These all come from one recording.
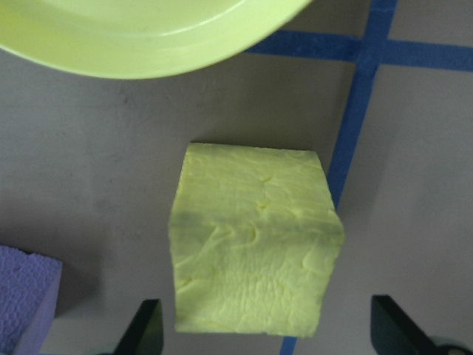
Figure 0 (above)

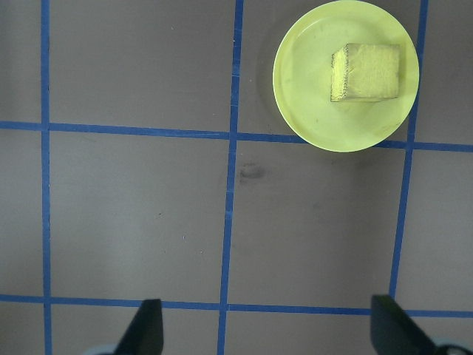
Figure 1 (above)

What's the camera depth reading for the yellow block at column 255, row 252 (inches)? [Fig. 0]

Maybe 4.8 inches.

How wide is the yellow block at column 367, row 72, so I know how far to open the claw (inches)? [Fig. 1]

That'd be about 3.1 inches.

